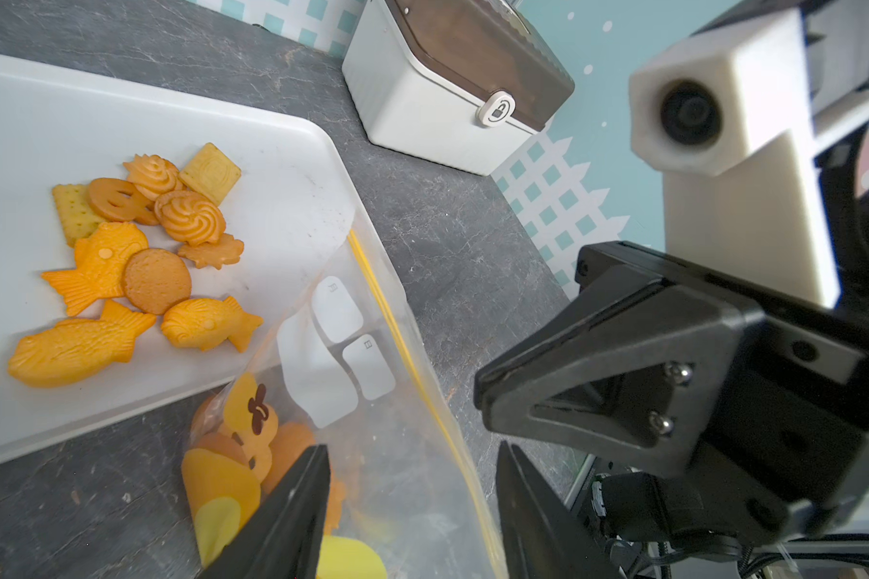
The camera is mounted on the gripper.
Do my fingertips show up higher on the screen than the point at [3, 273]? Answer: no
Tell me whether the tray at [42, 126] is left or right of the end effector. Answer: left
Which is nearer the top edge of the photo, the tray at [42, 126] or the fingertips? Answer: the tray at [42, 126]
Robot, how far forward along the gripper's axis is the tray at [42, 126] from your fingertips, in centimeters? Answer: 20.0
